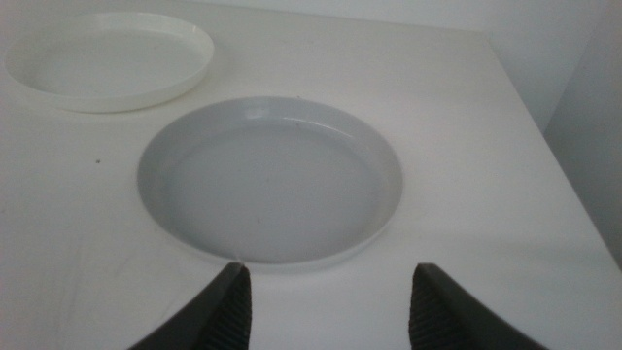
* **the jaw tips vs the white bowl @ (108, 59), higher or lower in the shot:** lower
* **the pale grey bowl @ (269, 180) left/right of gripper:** left
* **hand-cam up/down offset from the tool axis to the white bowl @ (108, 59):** up: 2.5 cm
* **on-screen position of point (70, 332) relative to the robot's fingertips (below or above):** below
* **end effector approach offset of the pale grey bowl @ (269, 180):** 20.8 cm
